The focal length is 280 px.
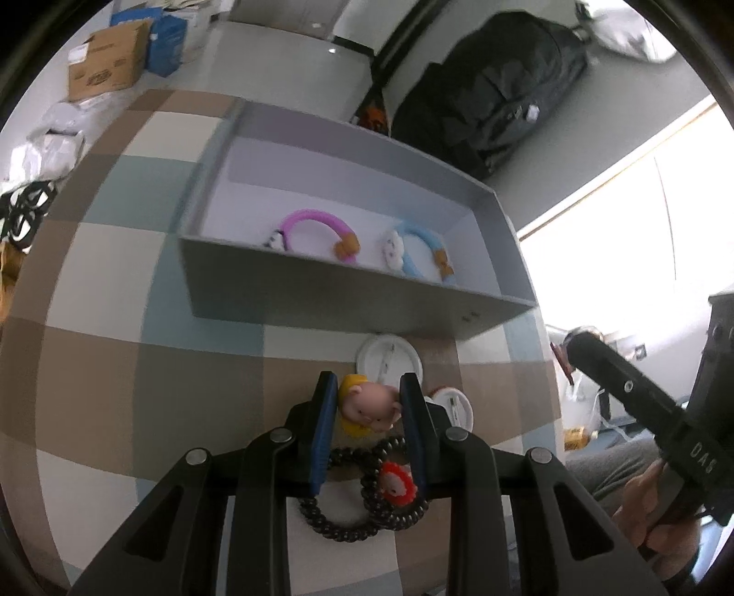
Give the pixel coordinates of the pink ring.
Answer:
(316, 229)

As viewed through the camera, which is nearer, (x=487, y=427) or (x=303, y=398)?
(x=303, y=398)

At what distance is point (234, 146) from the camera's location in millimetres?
129

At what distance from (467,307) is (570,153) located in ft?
1.360

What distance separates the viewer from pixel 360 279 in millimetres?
102

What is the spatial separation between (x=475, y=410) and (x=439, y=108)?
0.477 m

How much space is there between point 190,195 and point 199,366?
0.344ft

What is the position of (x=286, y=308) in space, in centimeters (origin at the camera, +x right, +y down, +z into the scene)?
(-3.5, -0.2, 12.0)

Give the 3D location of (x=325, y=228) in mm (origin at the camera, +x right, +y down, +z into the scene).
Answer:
(-26, -54, 173)

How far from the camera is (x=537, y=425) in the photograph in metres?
0.205

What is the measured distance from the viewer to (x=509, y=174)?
0.439m

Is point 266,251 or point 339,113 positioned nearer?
point 266,251

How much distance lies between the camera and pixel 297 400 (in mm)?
129

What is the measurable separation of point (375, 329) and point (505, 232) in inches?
4.48

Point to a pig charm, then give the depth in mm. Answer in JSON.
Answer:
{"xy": [369, 407], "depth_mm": 111}

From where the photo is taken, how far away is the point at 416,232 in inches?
8.24

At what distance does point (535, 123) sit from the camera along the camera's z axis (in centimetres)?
33.8

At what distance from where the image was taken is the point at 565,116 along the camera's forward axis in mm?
303

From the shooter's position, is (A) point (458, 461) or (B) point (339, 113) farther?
(B) point (339, 113)

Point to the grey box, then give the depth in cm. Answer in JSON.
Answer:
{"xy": [348, 294], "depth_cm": 11.2}
